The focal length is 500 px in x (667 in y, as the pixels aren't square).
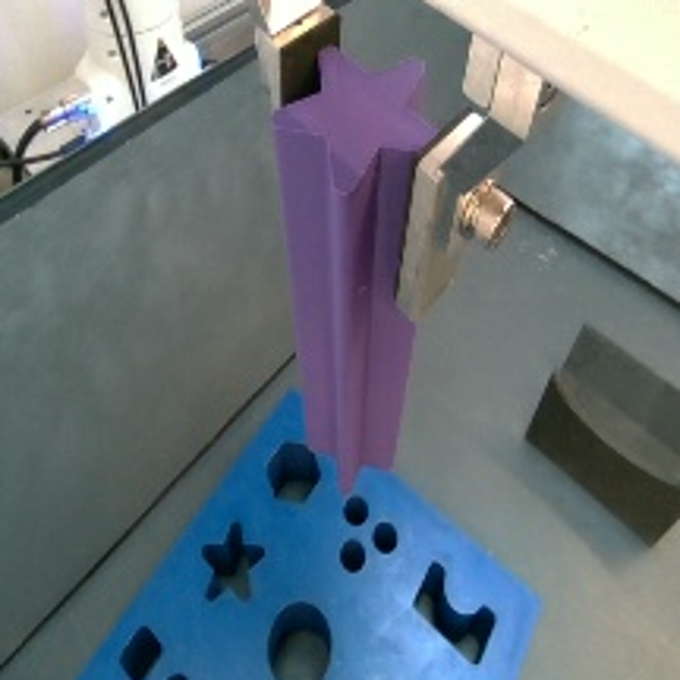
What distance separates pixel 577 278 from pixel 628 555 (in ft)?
0.807

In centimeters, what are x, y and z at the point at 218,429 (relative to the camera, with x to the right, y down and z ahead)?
(-11.2, 6.2, 45.6)

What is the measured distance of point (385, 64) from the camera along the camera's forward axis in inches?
22.33

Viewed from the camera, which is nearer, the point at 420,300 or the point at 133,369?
the point at 420,300

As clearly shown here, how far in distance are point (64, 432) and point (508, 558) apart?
1.203 feet

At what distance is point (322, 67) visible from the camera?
140 millimetres

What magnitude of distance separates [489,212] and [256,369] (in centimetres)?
39.0

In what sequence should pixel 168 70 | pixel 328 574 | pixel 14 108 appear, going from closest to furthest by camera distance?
pixel 328 574, pixel 168 70, pixel 14 108

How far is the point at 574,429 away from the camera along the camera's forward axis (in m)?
0.421

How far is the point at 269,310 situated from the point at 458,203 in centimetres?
38.5

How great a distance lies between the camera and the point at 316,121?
131 millimetres

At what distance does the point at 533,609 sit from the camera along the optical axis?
1.130 ft

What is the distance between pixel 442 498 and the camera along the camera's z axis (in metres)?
0.436

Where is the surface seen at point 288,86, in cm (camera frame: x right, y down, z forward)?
(-1.5, -5.4, 13.7)

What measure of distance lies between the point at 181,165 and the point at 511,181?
1.347ft

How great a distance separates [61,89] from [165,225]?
46.2cm

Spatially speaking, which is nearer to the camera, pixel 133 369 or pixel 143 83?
pixel 133 369

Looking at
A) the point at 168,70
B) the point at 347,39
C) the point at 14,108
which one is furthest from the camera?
the point at 14,108

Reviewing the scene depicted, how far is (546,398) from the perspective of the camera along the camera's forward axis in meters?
0.426

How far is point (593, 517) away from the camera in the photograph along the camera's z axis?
43.1 centimetres

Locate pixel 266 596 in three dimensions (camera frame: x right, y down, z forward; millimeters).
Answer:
(-52, 134, 344)

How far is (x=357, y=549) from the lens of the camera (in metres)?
0.369

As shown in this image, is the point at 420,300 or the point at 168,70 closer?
the point at 420,300
